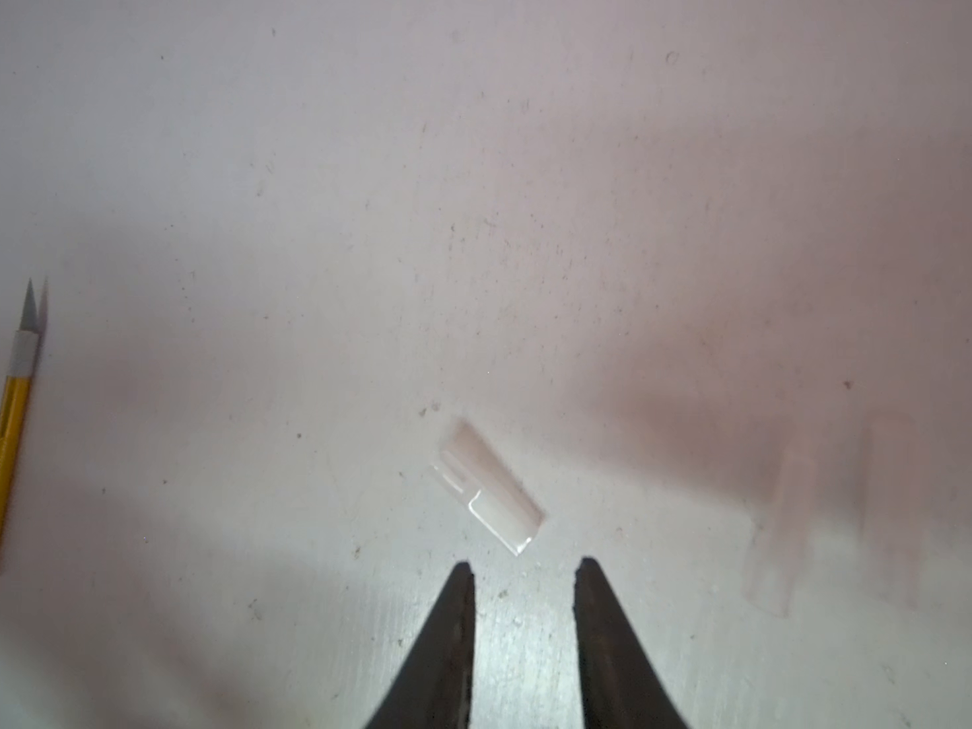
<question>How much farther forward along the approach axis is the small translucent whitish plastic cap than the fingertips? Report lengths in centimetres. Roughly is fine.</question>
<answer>about 5 cm</answer>
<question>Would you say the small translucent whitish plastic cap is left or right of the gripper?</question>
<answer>left</answer>
